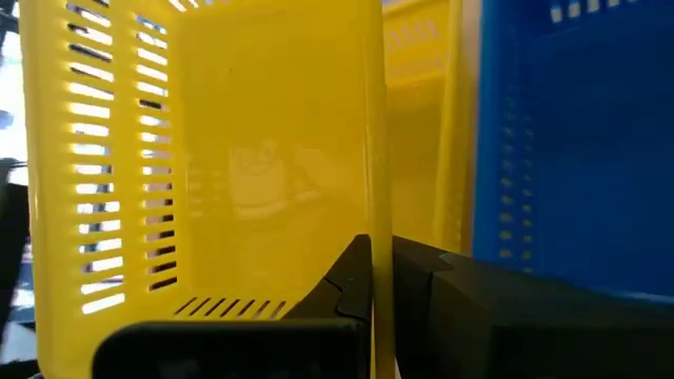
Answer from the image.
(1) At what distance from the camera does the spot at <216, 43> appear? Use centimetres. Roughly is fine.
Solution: About 19 cm.
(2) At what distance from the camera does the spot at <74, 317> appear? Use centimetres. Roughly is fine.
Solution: About 14 cm.
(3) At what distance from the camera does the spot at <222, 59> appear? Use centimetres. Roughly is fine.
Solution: About 19 cm.
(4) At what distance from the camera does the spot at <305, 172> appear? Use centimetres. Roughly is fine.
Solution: About 18 cm.
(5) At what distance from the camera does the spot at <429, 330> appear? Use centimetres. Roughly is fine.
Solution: About 6 cm.
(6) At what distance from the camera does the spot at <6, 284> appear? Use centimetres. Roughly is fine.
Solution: About 56 cm.
